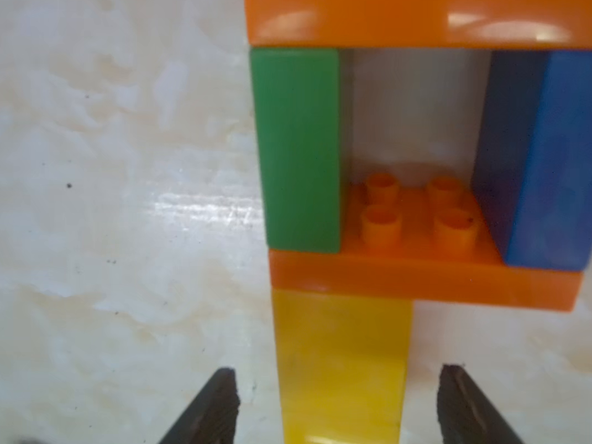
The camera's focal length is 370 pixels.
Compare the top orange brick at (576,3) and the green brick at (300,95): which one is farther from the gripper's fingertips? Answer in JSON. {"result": "top orange brick"}
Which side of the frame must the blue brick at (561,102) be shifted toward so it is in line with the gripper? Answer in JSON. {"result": "left"}
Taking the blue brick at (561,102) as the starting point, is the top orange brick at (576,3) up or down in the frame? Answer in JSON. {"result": "up"}
